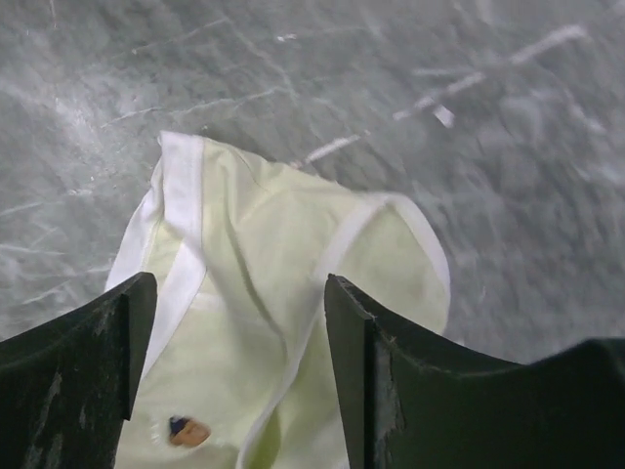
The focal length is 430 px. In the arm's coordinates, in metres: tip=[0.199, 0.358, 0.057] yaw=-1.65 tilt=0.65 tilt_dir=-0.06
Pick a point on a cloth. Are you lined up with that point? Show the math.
Cloth: at (244, 227)
Where the gripper would land if lowered straight down: (243, 268)
Error right in the picture ≈ 0.001 m
Error up in the picture ≈ 0.017 m
Picture right, in the arm's axes = (cos(yaw), sin(yaw)) = (cos(-1.65), sin(-1.65)) = (-0.079, -0.997)
Picture up, in the arm's axes = (-sin(yaw), cos(yaw)) = (0.997, -0.079)
Move = error right × picture right + error up × picture up = 0.001 × (-0.079, -0.997) + 0.017 × (0.997, -0.079) = (0.017, -0.002) m
New position = tip + move = (0.199, 0.358) + (0.017, -0.002) = (0.216, 0.356) m
Distance to move = √(0.017² + (-0.002)²) = 0.017 m
Lined up (within 0.02 m)? 0.017 < 0.02, so yes
